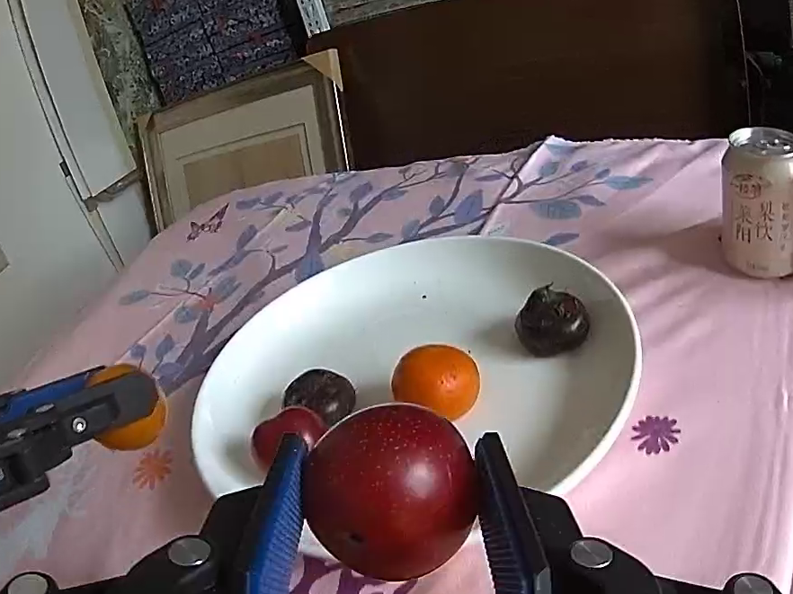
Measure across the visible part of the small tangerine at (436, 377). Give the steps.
Physical size ≈ 4.6 cm
Edges: (397, 363), (480, 393)
Size in the image = √((480 − 397)² + (393 − 363)²) = 88 px
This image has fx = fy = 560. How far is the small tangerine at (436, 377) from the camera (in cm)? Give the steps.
Depth = focal length × physical size ÷ size in the image = 560 × 4.6 ÷ 88 = 29.3 cm
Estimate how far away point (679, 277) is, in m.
0.346
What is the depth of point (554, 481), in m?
0.219
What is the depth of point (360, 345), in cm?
37.7
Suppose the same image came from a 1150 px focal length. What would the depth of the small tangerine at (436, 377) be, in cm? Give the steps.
Depth = focal length × physical size ÷ size in the image = 1150 × 4.6 ÷ 88 = 60.1 cm
